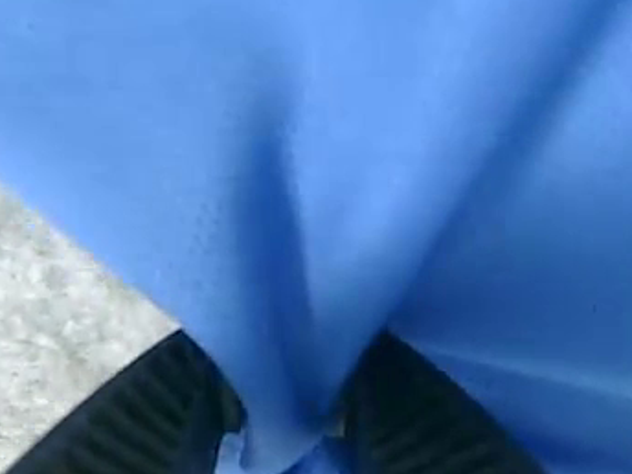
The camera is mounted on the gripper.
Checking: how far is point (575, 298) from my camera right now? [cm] 11.3 cm
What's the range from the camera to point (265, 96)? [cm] 10.4 cm
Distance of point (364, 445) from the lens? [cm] 10.4 cm
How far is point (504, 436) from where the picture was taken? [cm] 10.1 cm
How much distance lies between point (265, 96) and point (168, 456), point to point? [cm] 4.5 cm
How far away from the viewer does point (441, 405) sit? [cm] 10.8 cm
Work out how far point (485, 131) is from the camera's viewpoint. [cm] 10.2 cm
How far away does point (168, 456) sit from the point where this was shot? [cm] 9.8 cm
